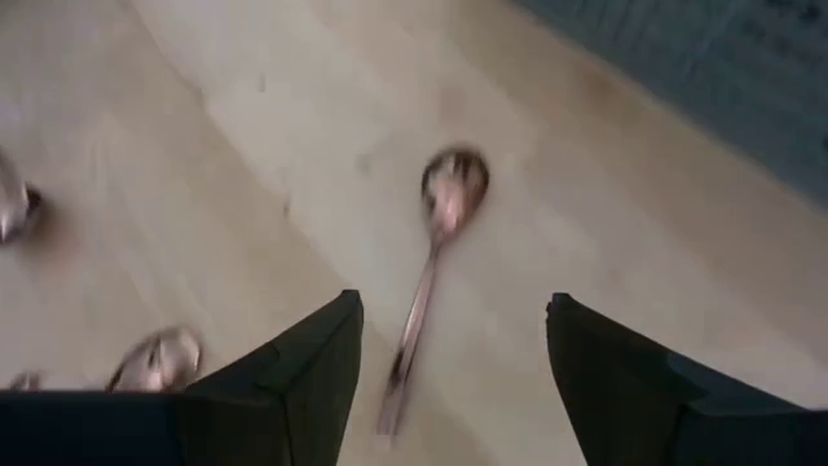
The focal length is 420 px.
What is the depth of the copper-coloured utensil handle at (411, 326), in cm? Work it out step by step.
Actual size ≈ 9.7 cm
Edges: (384, 434), (432, 246)
Size in the image = √((432 - 384)² + (434 - 246)²) = 194 px
Depth = focal length · actual size / size in the image = 420 · 9.7 / 194 = 21.0 cm
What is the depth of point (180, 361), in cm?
22.5
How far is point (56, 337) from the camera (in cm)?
23.8
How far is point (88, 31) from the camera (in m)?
0.30
